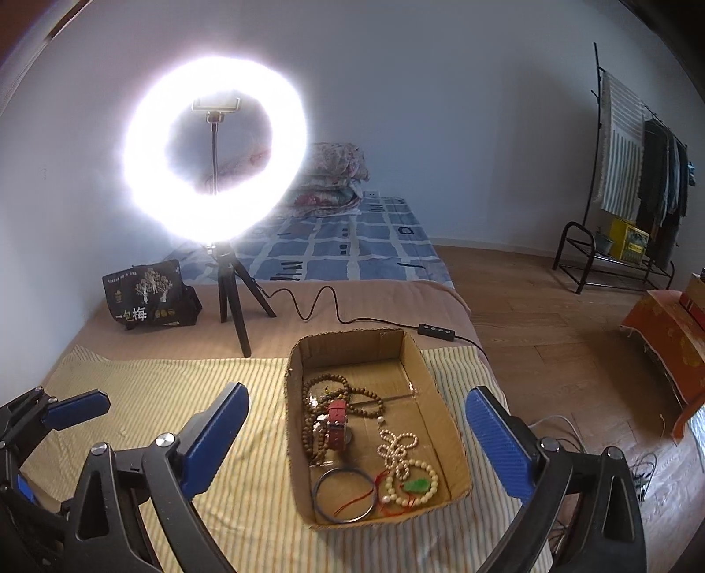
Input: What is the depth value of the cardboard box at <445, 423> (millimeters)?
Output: About 279 mm from the camera.
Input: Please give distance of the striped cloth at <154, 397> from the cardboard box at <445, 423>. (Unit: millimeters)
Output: The distance is about 438 mm.
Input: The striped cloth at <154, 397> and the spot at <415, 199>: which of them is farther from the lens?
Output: I think the spot at <415, 199>.
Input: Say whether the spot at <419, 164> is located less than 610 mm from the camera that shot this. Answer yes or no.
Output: no
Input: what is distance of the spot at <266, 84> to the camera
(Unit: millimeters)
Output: Roughly 248 mm.
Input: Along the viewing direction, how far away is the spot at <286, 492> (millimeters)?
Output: Somewhere near 251 mm.
